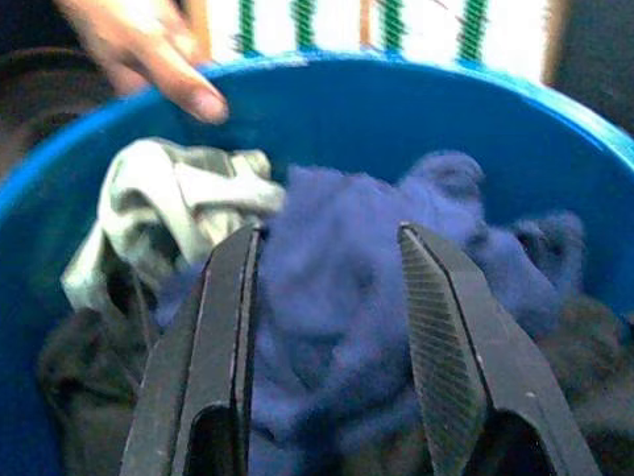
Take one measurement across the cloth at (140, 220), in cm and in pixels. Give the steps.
Actual span ≈ 12.2 cm
Endpoints: (63, 273), (241, 152)
Span in the image = √((241 − 63)² + (273 − 152)²) = 215 px
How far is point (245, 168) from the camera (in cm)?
32.2
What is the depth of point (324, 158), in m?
0.34
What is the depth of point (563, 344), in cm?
16.4
